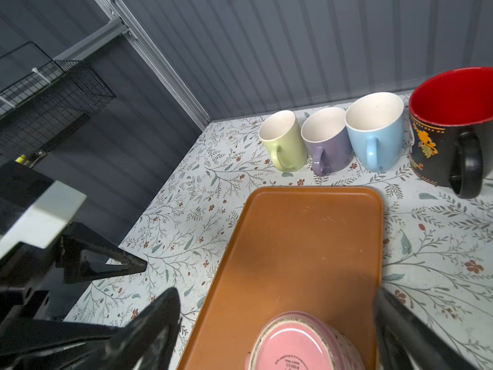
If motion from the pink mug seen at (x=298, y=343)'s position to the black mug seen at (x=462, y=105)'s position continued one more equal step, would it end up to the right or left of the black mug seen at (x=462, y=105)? right
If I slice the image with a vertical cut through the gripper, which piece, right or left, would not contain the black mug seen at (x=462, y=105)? left
